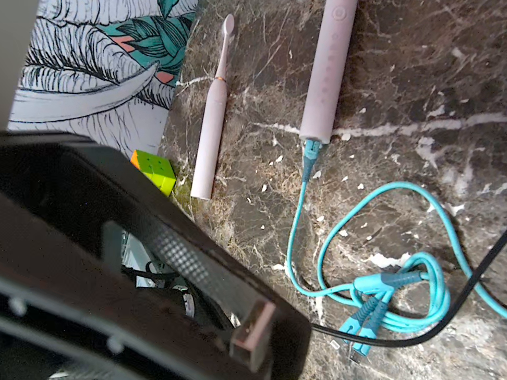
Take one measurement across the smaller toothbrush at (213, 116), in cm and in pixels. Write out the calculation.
Actual size ~ 21.3 cm
Opposite edges: (200, 199), (231, 14)
Size in pixels = sqrt((231 - 200)**2 + (199 - 14)**2) = 188 px
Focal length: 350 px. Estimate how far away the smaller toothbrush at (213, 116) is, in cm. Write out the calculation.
Distance = focal length * actual size / size in pixels = 350 * 21.3 / 188 = 39.7 cm
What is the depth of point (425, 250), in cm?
20.5
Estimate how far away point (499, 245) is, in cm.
17.5
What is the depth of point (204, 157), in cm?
40.6
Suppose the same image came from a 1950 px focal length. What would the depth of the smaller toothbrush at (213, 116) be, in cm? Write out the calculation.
Distance = focal length * actual size / size in pixels = 1950 * 21.3 / 188 = 220.9 cm
